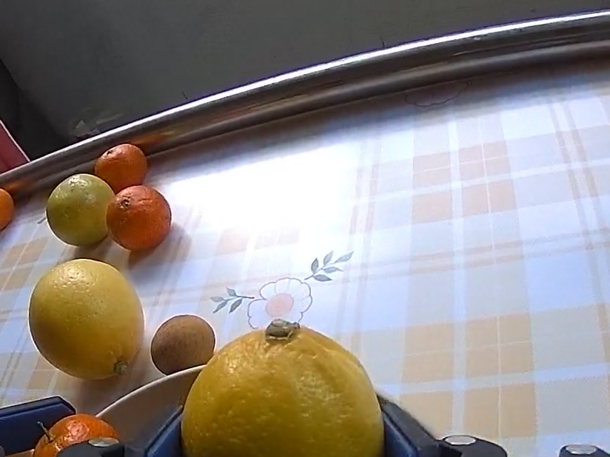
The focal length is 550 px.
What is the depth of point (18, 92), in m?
1.56
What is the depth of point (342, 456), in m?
0.11
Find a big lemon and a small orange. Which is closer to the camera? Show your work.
Big lemon: pixel (283, 441), depth ~ 10.7 cm
Small orange: pixel (140, 211), depth ~ 30.4 cm
Comparison: 10.7 < 30.4
Answer: big lemon
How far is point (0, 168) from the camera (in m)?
0.96
